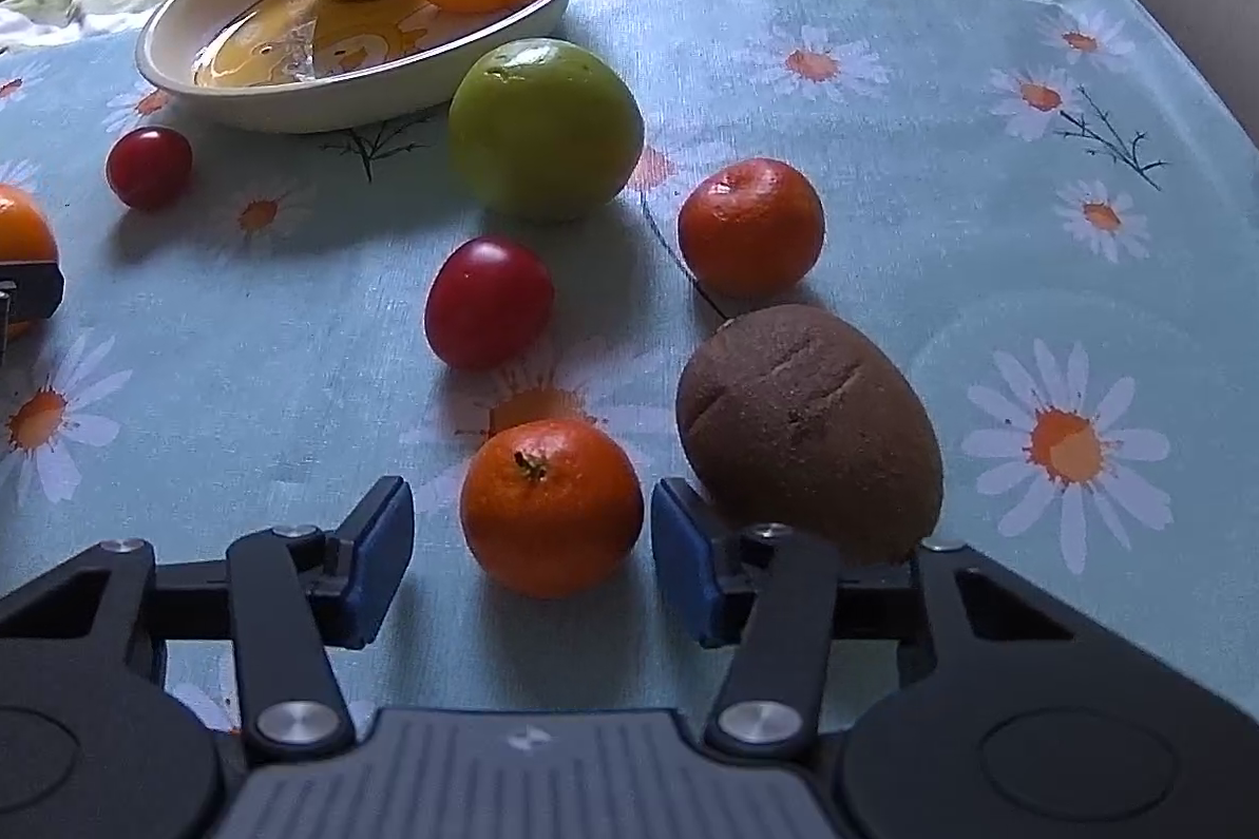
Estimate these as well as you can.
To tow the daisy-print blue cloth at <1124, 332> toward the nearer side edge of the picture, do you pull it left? no
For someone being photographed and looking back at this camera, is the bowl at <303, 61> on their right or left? right
